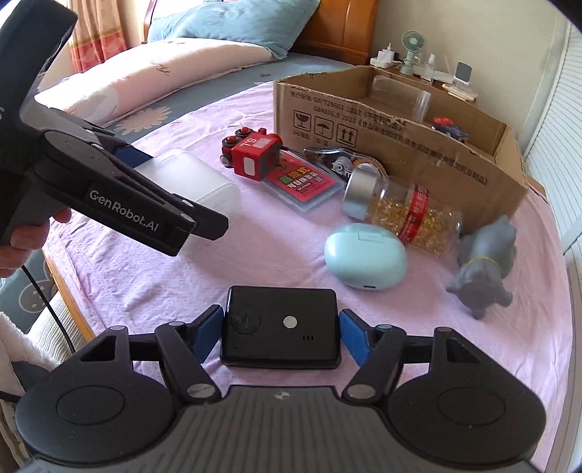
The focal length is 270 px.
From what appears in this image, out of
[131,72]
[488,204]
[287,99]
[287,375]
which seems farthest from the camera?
[131,72]

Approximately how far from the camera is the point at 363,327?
0.348 ft

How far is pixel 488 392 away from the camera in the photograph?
4.5 cm

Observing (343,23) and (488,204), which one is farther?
(343,23)

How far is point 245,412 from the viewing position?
0.050m

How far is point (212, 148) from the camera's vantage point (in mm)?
288

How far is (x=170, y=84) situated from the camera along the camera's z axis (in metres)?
0.597

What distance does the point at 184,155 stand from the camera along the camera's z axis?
200 millimetres

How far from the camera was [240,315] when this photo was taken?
0.445ft

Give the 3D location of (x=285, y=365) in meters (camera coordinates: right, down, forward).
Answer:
(0.001, 0.056, 0.124)

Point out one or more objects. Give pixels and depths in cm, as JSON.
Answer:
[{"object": "black box", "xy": [280, 325], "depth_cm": 13.3}]

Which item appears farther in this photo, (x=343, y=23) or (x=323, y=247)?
(x=343, y=23)

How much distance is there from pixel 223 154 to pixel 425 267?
193mm

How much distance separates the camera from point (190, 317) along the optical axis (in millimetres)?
160

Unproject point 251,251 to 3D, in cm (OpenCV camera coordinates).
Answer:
(-2.3, 0.1, 19.5)

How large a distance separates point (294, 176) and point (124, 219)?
0.170 m

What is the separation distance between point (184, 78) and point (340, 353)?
0.800m

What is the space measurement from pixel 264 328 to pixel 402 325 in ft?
0.301
